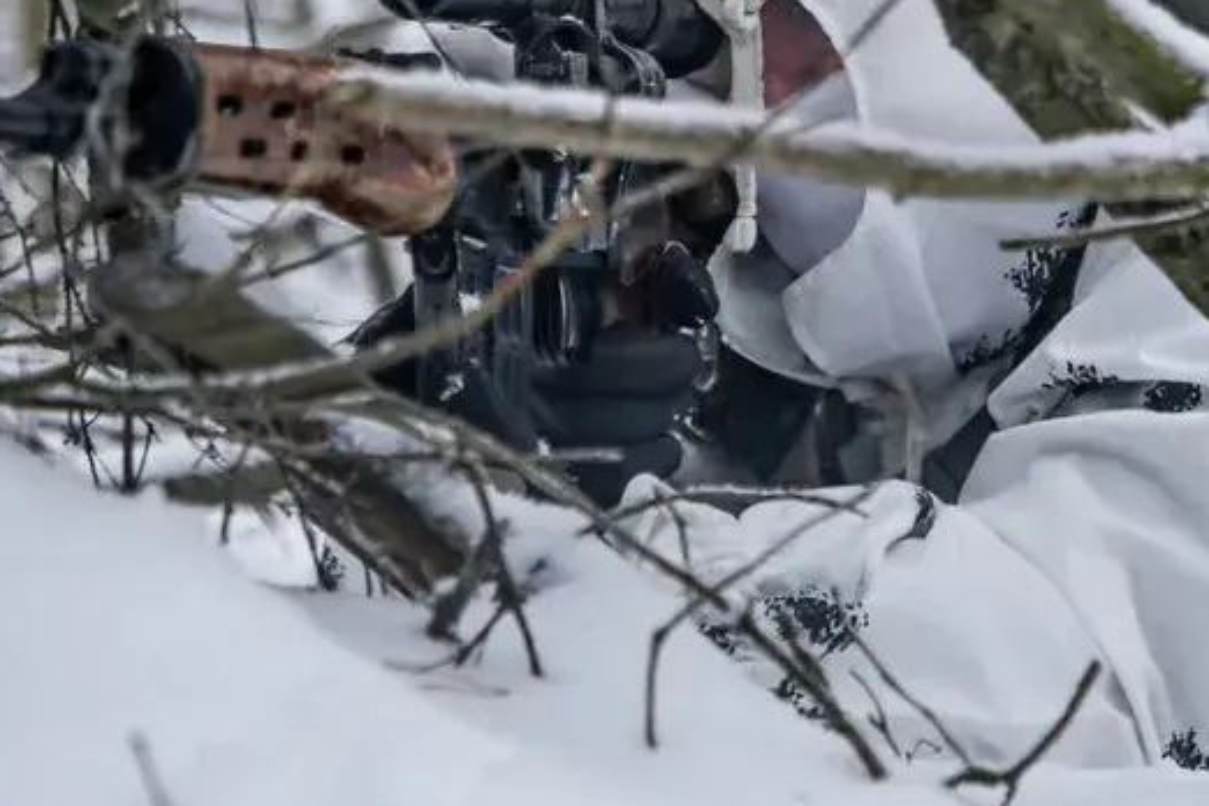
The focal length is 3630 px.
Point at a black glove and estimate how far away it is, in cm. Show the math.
Location: (594, 385)
Opposite edges: (380, 385), (707, 367)
Size in pixels = sqrt((707 - 380)^2 + (385 - 367)^2) = 327 px
Real size ≈ 14.3 cm
Depth = focal length * real size / size in pixels = 3630 * 14.3 / 327 = 158.7 cm
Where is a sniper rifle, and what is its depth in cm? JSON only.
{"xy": [318, 151], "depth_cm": 130.7}
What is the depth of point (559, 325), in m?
1.578
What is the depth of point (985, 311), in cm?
181.1
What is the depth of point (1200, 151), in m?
1.255
